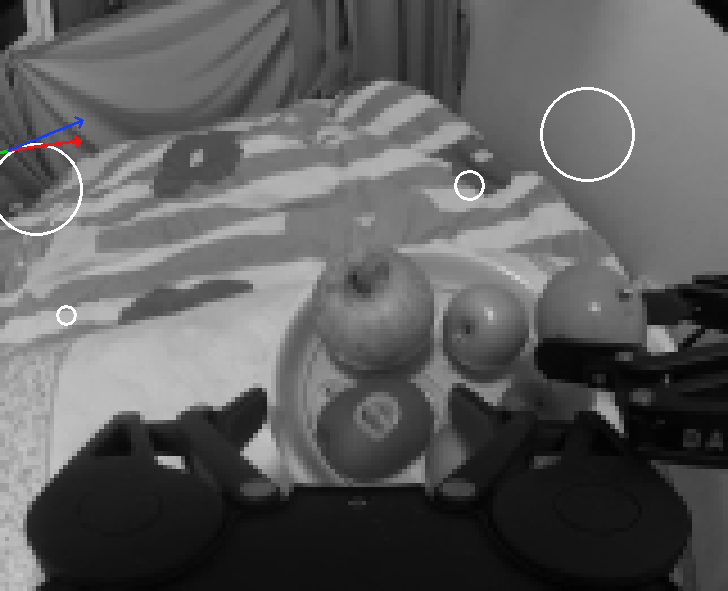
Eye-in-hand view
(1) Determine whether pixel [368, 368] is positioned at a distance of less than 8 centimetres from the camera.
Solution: no
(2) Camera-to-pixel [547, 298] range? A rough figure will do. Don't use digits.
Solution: fourteen centimetres
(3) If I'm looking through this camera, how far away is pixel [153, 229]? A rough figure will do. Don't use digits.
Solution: fifty-eight centimetres
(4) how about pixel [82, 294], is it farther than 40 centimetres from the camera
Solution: yes
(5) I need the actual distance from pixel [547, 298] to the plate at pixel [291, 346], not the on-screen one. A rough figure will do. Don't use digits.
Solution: fourteen centimetres
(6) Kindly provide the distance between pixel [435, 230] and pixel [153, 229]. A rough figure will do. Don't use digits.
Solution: fifty-five centimetres
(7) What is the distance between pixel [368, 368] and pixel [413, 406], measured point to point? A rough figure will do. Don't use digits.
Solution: three centimetres
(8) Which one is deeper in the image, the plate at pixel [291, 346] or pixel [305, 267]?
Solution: pixel [305, 267]
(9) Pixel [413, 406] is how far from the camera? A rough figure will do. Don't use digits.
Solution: sixteen centimetres
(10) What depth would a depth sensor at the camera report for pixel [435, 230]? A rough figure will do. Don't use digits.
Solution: fifty-eight centimetres
